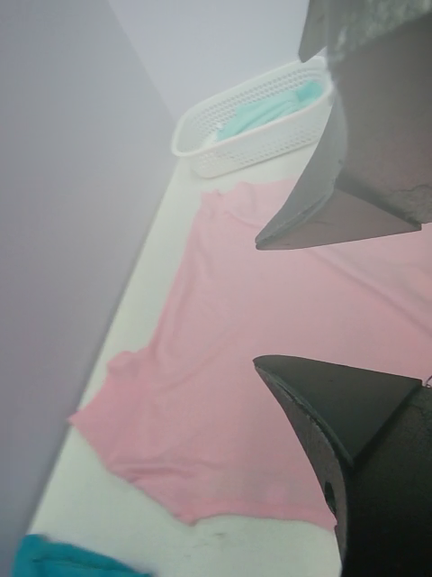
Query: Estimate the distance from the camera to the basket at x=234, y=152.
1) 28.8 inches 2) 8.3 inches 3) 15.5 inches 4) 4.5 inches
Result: 1
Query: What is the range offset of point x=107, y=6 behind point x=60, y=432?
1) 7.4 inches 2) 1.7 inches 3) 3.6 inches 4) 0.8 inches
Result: 1
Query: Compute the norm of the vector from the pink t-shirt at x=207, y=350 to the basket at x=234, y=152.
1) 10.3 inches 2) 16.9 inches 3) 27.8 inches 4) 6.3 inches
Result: 2
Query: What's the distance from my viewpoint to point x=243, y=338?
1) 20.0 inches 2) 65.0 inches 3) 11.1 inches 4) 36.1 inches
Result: 1
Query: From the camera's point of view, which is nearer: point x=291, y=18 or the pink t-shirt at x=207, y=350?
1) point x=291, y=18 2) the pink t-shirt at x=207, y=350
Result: 2
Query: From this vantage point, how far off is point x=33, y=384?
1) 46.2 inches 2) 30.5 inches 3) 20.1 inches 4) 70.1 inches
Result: 3
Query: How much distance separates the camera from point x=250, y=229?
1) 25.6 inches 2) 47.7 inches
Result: 1
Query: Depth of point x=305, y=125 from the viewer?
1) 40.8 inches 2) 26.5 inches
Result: 2
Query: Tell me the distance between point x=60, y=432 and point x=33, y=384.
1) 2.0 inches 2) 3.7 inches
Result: 2
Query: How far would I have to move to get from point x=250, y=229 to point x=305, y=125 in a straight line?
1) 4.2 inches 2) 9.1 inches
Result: 2
